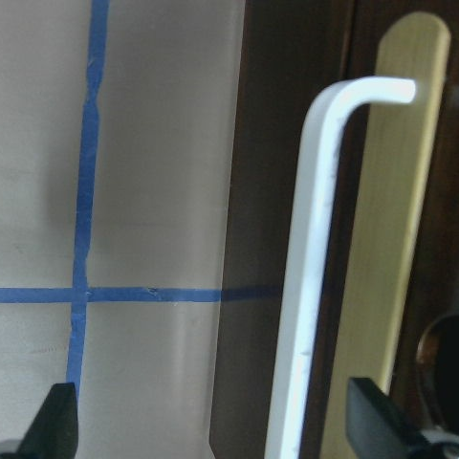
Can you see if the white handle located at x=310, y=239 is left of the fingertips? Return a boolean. false
